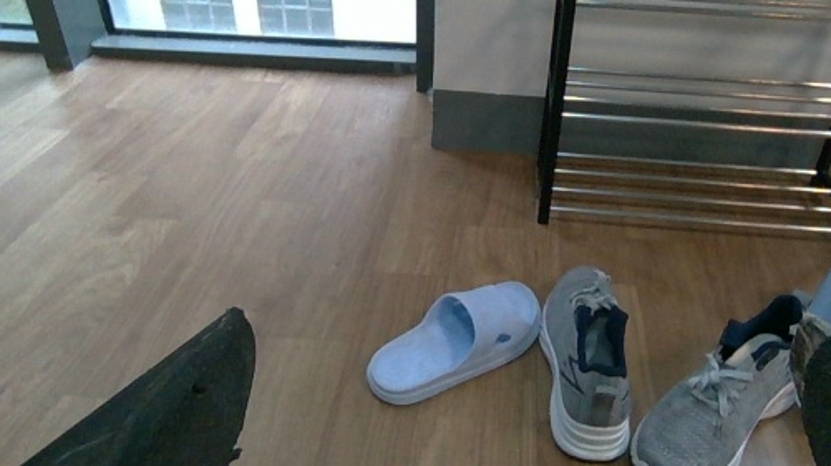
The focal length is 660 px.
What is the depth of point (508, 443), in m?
0.678
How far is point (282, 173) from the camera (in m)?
1.113
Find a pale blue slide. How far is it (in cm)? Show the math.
Position in the image: (475, 332)
Edges: (367, 377), (537, 302)
Apparent size = √((537 − 367)² + (377 − 302)²) = 186 px
Actual size ≈ 21.2 cm
Distance = focal length × actual size ÷ apparent size = 660 × 21.2 ÷ 186 = 75.2 cm
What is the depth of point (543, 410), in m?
0.716
